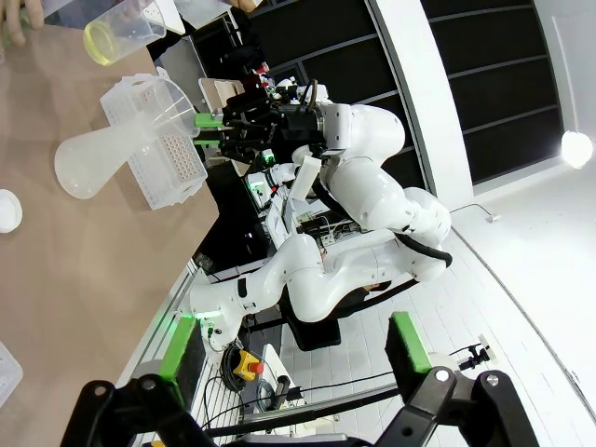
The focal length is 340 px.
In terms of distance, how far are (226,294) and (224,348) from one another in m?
0.198

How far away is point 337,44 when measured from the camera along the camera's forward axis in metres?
4.354

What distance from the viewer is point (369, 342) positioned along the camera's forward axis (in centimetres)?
298.7

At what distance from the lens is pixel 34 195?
0.362 metres

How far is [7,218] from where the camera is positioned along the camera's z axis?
299 mm

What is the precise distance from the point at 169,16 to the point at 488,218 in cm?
439.7

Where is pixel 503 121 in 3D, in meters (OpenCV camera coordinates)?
(3.194, -1.668, 4.352)

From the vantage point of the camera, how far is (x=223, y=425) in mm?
842

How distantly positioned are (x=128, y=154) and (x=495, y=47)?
5410 millimetres

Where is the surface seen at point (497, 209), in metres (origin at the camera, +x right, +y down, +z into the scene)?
(2.851, -0.286, 4.201)

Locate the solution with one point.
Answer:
(101, 43)

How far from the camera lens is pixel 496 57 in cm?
395.9

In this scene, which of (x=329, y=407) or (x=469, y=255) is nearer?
(x=329, y=407)

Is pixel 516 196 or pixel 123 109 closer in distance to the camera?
pixel 123 109

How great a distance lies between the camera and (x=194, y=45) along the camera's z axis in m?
4.384

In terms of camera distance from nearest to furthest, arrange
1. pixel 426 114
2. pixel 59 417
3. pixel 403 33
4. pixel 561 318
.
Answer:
pixel 59 417 → pixel 561 318 → pixel 403 33 → pixel 426 114

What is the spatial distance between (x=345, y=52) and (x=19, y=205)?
493.4 cm

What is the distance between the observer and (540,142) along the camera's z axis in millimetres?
4421
